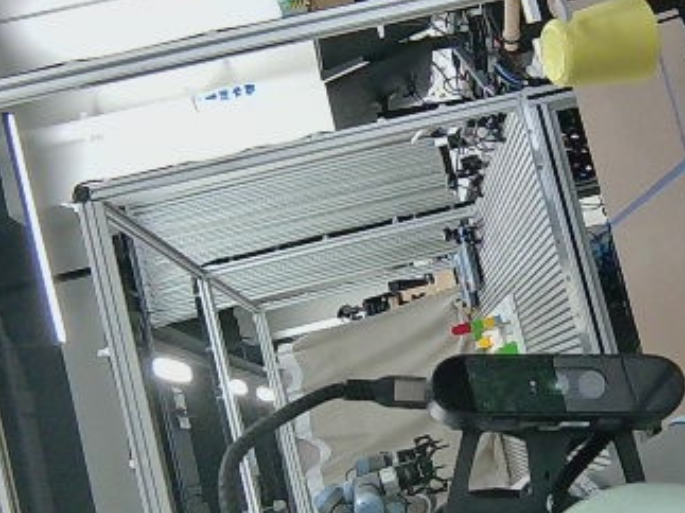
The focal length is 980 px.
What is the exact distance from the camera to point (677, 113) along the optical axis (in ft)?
3.298

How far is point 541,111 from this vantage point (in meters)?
2.062

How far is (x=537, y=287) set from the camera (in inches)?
92.43

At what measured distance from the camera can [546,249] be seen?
209.9cm

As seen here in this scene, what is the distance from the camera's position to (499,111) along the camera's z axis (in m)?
2.074

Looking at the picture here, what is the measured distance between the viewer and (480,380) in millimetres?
355

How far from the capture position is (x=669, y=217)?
1111 mm

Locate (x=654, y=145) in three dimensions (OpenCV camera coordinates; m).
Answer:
(0.359, -0.130, 1.108)

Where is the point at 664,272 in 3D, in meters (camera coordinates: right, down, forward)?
(0.397, 0.019, 1.177)

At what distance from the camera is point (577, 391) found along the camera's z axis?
35.1 cm

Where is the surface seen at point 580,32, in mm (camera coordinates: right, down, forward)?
(198, -187, 812)

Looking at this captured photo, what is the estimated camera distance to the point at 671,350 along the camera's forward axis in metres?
1.218
